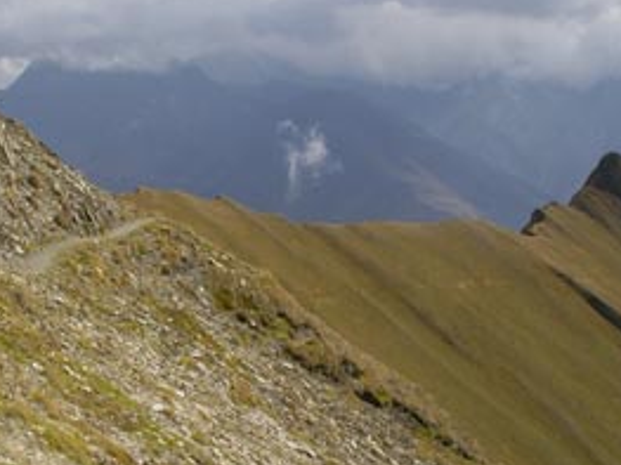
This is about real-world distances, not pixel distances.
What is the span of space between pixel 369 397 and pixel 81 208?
17.4 meters

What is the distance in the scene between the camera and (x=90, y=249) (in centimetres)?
4774

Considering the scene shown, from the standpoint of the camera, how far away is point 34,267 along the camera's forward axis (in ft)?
139

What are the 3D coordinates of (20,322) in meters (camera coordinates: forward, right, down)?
(33.14, -9.30, 2.87)

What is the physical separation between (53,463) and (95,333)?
51.2 feet

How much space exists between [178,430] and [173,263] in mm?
19095

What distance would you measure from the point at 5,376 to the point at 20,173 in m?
25.9

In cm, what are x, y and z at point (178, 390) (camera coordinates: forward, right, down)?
(3763, -477, 570)

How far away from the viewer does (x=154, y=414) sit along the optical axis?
33.2 metres

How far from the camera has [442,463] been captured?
173 ft

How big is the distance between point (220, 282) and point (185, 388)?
1409cm

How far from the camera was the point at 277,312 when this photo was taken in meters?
53.6

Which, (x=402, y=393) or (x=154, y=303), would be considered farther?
(x=402, y=393)

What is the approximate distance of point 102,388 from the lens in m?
32.2

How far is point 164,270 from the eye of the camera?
5047cm

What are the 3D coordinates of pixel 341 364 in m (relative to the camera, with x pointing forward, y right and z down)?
(53.50, 1.50, 6.69)

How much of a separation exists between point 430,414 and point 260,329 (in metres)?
11.4

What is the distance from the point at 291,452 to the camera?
40125 mm

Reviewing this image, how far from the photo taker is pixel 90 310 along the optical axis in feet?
133
